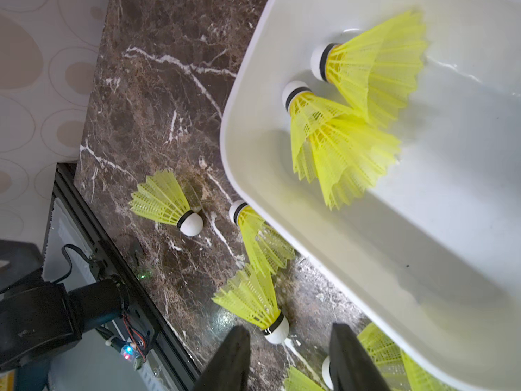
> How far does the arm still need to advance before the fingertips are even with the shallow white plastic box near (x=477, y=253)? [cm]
7.4 cm forward.
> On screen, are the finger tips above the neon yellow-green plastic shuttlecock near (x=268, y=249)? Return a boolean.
False.
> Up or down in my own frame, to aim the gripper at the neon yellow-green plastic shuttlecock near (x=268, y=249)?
The gripper should go down.
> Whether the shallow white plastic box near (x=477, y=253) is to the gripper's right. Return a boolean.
true
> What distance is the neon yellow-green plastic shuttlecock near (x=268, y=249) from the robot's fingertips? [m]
That's about 0.118 m.
